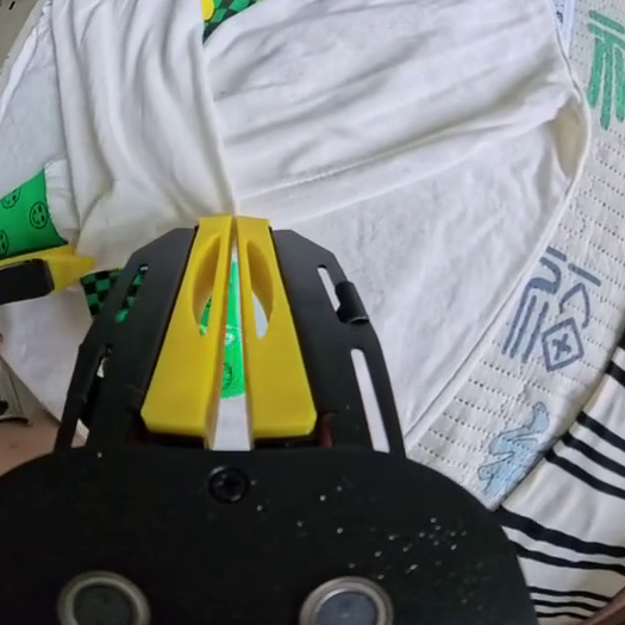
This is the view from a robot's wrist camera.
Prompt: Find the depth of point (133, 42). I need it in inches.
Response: 7.0 in

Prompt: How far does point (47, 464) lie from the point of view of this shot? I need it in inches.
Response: 1.8 in

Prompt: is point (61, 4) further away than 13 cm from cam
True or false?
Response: true

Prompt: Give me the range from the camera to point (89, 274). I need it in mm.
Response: 198 mm

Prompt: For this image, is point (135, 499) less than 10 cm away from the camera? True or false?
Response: true

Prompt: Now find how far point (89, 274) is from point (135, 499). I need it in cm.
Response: 20.4 cm

